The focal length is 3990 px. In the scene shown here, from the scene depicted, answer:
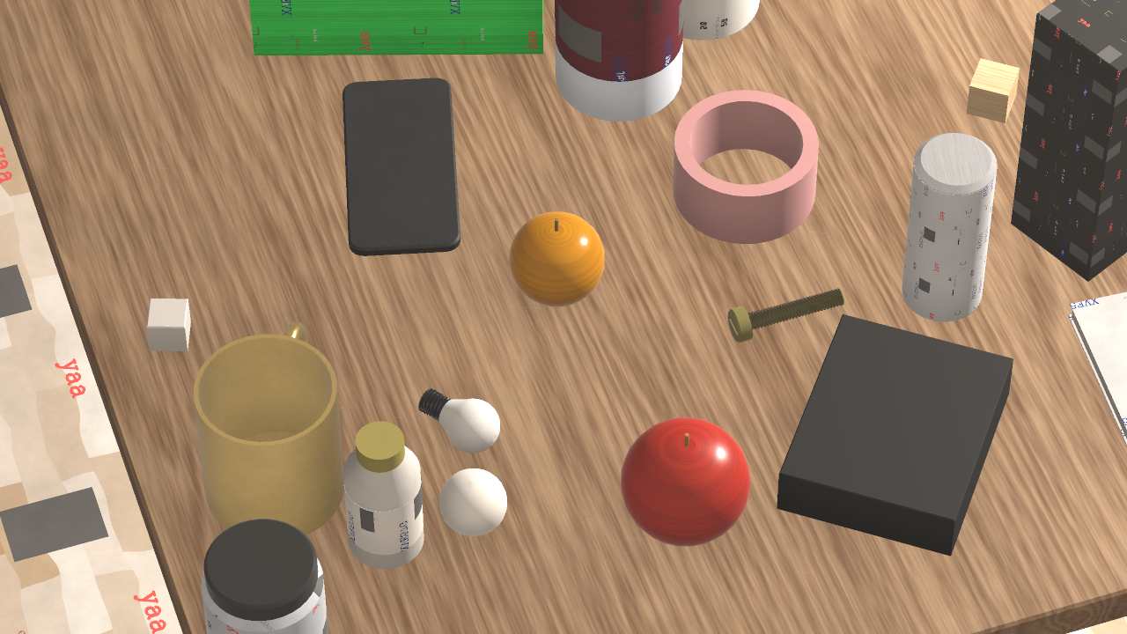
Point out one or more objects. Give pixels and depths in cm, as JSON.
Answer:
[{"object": "can", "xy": [948, 226], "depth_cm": 255.7}, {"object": "bulb", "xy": [463, 420], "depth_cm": 254.1}]

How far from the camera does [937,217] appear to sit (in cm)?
255.3

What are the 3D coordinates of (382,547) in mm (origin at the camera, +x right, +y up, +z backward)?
(-113, -144, -2489)

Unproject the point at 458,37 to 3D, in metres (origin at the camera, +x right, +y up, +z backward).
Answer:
(-0.073, 0.195, -2.778)

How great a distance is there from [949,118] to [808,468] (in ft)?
1.160

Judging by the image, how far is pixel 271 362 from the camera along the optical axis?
2518 mm

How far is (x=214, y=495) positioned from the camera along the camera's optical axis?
2.511 metres

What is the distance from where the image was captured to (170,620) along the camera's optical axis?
3233mm

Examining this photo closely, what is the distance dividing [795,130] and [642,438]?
30.1 centimetres

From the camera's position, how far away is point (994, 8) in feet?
9.250

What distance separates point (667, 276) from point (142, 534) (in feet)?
2.564

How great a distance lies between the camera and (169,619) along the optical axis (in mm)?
3234

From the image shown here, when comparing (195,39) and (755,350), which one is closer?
(755,350)

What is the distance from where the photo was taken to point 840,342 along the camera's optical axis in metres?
2.575

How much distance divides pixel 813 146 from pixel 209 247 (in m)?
0.410

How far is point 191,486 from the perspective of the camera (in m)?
2.549
